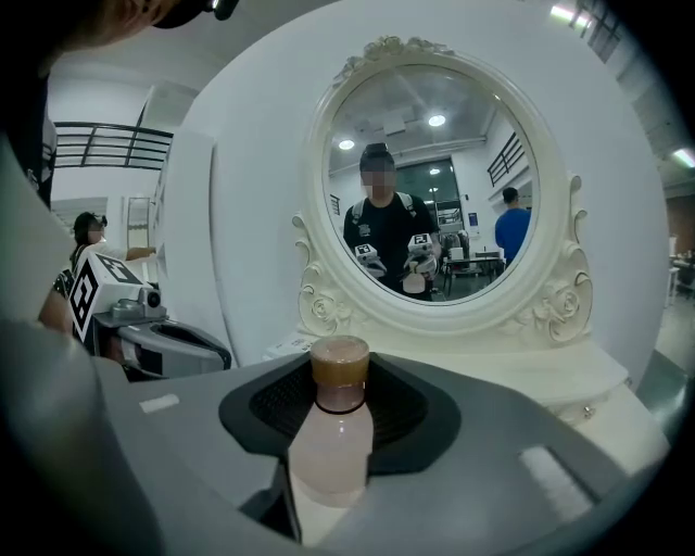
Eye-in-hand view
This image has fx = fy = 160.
I'd like the distance from the camera to the spot at pixel x=350, y=306. Report lengths in millimeters. Use a full sentence. -> Relative to the camera, the spot at pixel x=350, y=306 sits at a depth of 360mm.
distance camera the spot at pixel x=344, y=303
Report lengths in millimeters. Use a full sentence. -> The spot at pixel x=344, y=303 lies at roughly 365mm from the camera.
how far away is the spot at pixel x=432, y=204 from the camera in this shot
Report lengths in millimeters. Use a full sentence. -> From where the picture was taken, the spot at pixel x=432, y=204 is about 287mm away.
Report the depth value at the spot at pixel x=452, y=329. Report lengths in millimeters. Use a full sentence. -> The camera is separated from the spot at pixel x=452, y=329 by 257mm.
